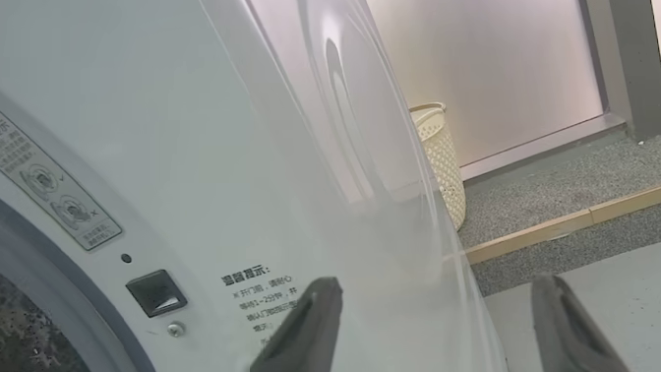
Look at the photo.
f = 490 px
depth from camera for the spot at pixel (266, 91) -> 21.2 cm
Quick one: depth of the spot at pixel (578, 233)? -> 84.2 cm
What distance is the spot at pixel (438, 279) from the camera at? -> 42.8 cm
Given the spot at pixel (210, 105) and the spot at pixel (378, 277), return the one farther from the camera. -> the spot at pixel (378, 277)
Say how much deeper the spot at pixel (617, 3) sits than the spot at pixel (312, 242). -> 67.2 cm
